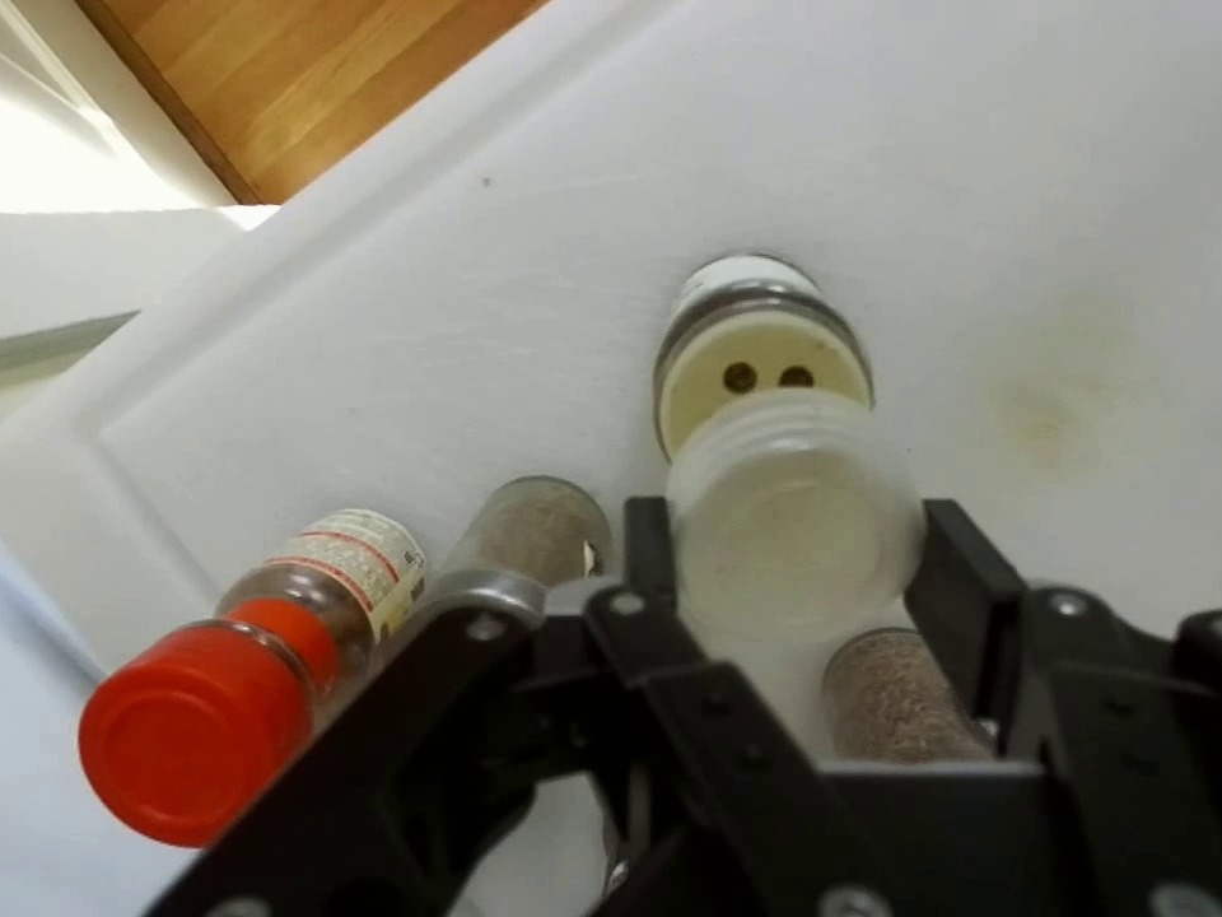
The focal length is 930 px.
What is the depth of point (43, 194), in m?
0.91
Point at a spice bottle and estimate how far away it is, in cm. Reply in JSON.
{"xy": [205, 715], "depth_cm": 19.7}
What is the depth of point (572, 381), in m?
0.28
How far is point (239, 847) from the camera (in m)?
0.08
